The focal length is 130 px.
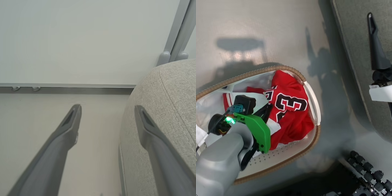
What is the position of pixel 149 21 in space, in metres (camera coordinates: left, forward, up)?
(-0.163, 0.410, 0.241)

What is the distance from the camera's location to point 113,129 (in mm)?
514

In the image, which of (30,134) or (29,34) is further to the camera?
(30,134)

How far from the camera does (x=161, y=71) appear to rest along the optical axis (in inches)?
8.98

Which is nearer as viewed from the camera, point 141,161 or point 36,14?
point 141,161

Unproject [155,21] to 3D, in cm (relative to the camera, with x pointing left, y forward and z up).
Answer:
(-18.1, 41.0, 24.0)

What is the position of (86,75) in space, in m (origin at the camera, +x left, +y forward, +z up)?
(0.045, 0.557, 0.095)

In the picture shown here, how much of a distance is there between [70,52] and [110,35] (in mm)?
156

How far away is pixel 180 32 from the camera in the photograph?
1.424 ft

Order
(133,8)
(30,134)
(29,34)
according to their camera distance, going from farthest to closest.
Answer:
(30,134) > (29,34) > (133,8)

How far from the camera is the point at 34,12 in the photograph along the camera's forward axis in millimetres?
400

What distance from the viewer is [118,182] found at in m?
0.388

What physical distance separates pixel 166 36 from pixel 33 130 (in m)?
0.584

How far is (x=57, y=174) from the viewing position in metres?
0.068

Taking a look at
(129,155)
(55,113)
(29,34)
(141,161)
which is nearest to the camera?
(141,161)

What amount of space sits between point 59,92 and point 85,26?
34.8 centimetres

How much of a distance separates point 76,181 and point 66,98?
354mm

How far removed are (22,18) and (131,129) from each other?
1.501 feet

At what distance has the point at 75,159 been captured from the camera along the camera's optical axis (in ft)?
1.436

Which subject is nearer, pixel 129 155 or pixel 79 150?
pixel 129 155

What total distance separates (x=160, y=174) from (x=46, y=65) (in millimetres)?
546

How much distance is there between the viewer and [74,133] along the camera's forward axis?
8.8 centimetres

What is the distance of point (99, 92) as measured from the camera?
66.3 cm
